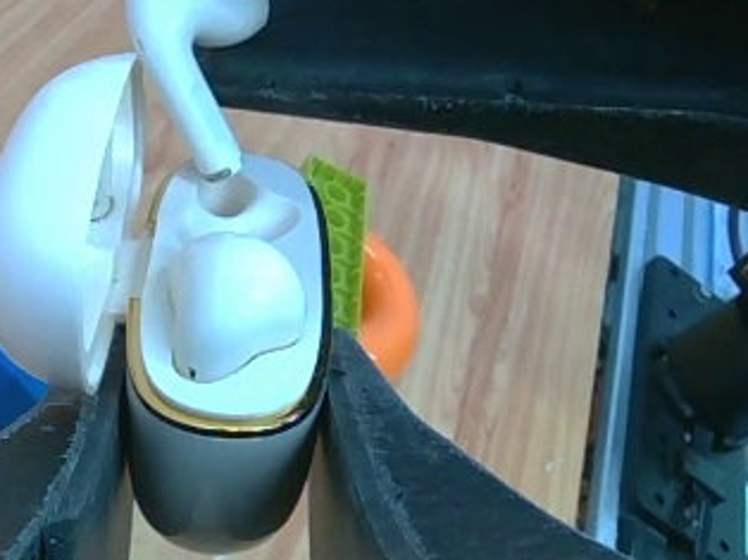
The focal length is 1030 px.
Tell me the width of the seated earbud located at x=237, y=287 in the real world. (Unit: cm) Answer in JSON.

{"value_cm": 1.5}

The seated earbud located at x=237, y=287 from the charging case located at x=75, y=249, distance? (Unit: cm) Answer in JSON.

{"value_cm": 1.8}

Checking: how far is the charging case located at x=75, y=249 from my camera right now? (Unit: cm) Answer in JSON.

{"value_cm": 10.2}

